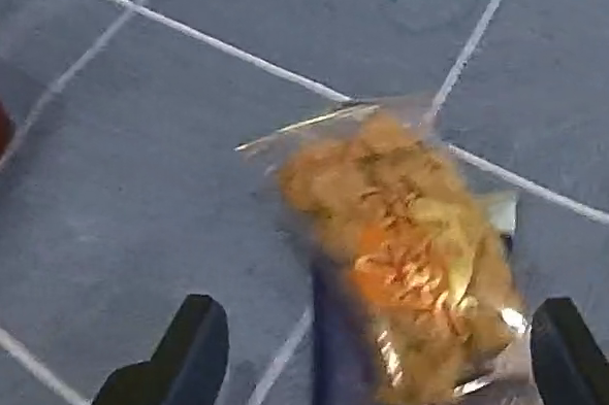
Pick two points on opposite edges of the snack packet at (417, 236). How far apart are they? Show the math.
Physical size ≈ 3.8 cm
Edges: (338, 280), (479, 203)
Size in pixels = sqrt((479 - 338)^2 + (280 - 203)^2) = 161 px
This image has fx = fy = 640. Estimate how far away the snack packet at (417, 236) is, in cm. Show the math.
Distance = focal length * physical size / size in pixels = 640 * 3.8 / 161 = 15.1 cm
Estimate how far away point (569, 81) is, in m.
0.216
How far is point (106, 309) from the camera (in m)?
0.169
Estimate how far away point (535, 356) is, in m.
0.107
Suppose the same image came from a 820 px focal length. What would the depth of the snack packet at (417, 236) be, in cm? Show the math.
Distance = focal length * physical size / size in pixels = 820 * 3.8 / 161 = 19.4 cm
